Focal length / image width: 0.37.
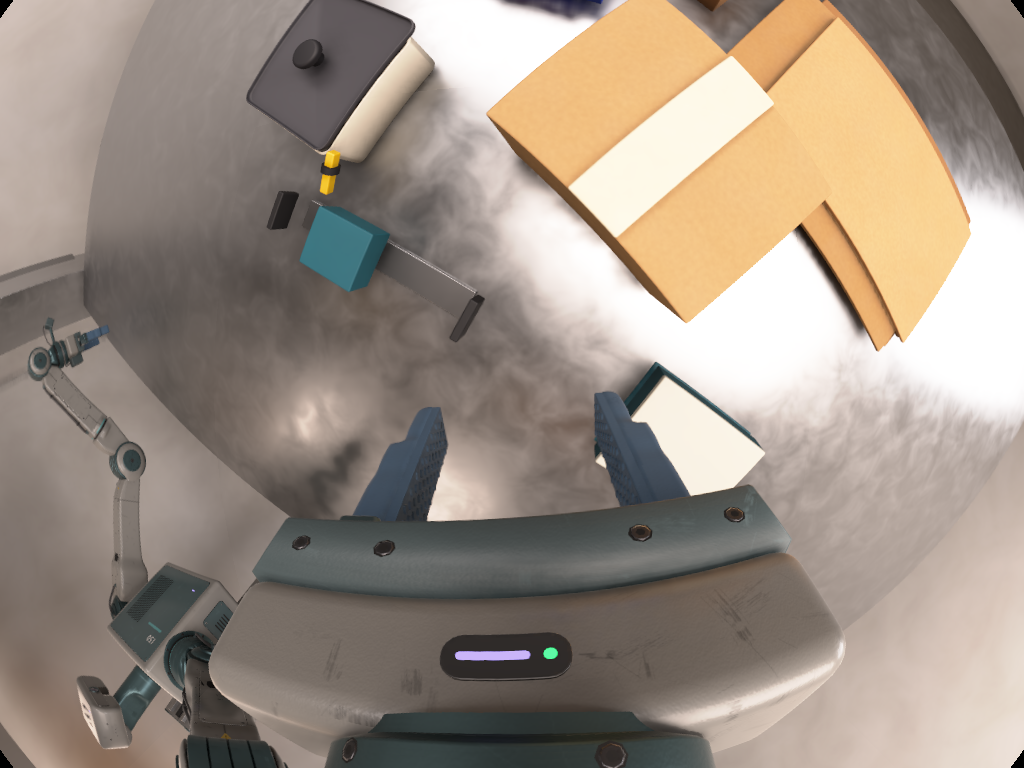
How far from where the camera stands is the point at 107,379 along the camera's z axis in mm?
1165

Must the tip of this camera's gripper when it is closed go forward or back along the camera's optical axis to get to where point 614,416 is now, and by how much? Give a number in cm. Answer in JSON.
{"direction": "back", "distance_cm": 2.7}

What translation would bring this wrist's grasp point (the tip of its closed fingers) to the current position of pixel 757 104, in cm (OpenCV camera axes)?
(18.0, -22.4, 2.2)

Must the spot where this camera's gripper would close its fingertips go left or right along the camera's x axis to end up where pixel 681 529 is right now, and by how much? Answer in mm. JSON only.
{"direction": "right", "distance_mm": 30}

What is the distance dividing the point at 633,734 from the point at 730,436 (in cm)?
43.7

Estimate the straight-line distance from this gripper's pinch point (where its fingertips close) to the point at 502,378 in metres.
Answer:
0.308

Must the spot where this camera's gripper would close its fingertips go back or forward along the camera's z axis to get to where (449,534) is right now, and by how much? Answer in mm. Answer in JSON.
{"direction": "back", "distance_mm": 92}

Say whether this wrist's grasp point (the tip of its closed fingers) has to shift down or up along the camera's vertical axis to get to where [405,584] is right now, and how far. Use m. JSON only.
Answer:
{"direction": "down", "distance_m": 0.020}

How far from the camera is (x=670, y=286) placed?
25.7cm

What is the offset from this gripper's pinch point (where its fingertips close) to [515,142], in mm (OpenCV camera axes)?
(0, -201, 88)

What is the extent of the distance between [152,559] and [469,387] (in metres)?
1.481

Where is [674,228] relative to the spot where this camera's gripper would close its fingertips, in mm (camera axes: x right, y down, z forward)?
(114, -128, 77)

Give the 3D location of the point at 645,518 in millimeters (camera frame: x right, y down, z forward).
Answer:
(27, 27, 69)

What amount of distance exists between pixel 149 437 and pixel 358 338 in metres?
1.663

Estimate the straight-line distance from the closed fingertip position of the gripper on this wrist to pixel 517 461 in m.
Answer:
0.361

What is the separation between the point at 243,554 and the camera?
1.136 m

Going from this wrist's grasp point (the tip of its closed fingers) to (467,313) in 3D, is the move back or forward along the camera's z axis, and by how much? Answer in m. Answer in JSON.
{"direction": "forward", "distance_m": 0.216}

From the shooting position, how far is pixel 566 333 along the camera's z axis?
0.436 metres

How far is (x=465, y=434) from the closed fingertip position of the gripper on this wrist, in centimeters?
35.6

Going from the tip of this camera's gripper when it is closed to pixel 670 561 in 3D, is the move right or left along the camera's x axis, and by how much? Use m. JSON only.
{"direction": "right", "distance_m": 0.025}
